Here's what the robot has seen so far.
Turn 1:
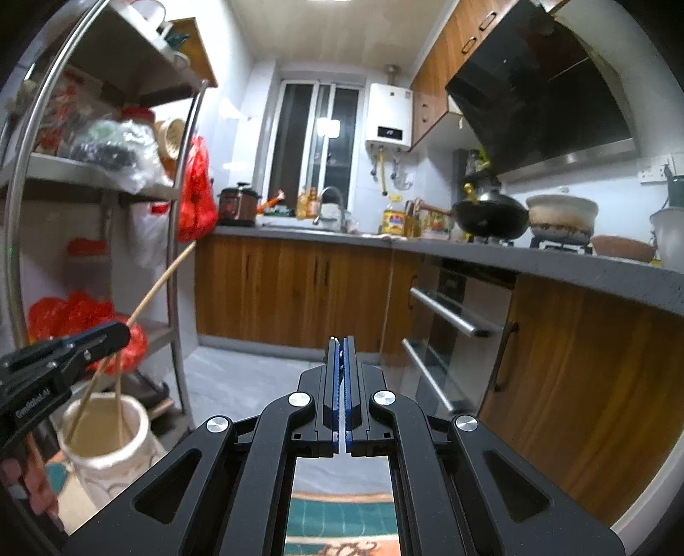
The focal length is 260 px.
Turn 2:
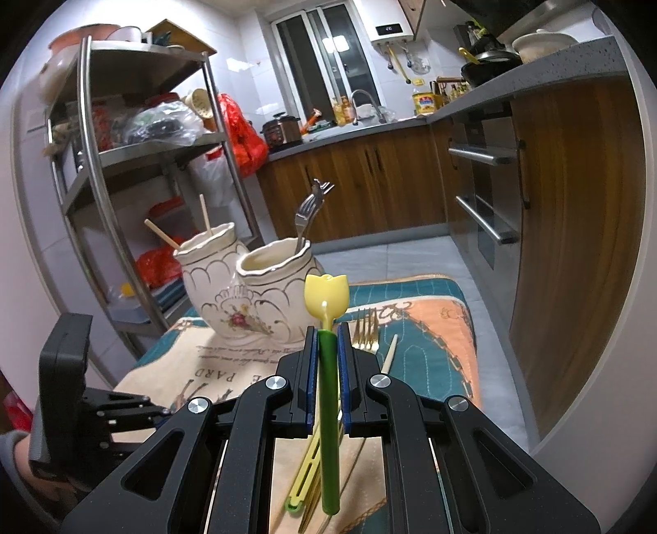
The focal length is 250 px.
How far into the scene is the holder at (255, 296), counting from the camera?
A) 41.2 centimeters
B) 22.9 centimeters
B
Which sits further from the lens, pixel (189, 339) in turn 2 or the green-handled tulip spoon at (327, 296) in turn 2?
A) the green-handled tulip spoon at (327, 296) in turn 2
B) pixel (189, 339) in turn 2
B
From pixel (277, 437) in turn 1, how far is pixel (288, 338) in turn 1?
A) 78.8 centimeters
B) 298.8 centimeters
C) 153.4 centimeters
C
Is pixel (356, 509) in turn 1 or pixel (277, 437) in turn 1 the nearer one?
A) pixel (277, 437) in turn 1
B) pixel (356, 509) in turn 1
A
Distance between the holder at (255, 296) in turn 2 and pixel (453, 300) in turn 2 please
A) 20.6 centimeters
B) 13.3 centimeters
A
